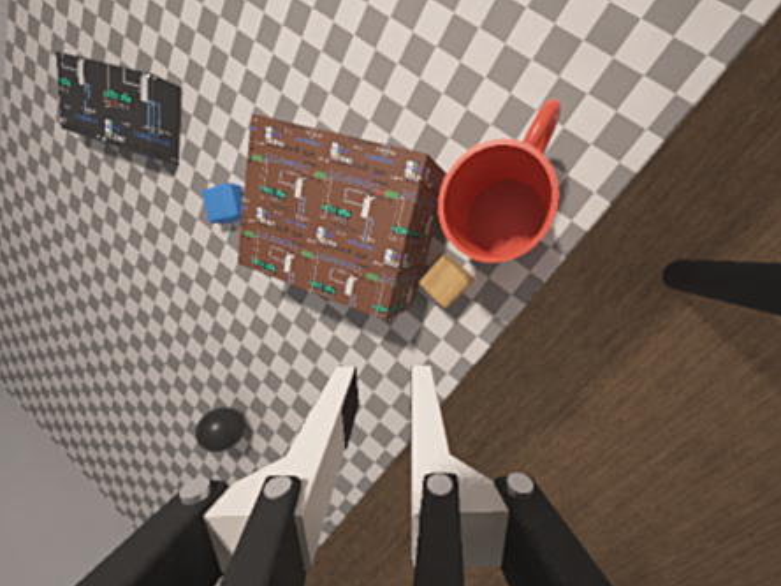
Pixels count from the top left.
The separation between the fingertips and the ball measures 378 millimeters.
To grasp the plug, the jaws have to slide left.
Only counting the approach direction, the box at pixel (x=338, y=215) is forward of the fingertip plane by 168 millimeters.
The arm's lateral step to align the jaws with the box at pixel (x=338, y=215) is 49 millimeters left.
The axial distance from the jaws to the spot at (x=576, y=29) is 192 millimeters.
In gripper coordinates, the vertical delta from the gripper's pointing axis to the box at pixel (x=338, y=215) is 52 millimeters up.
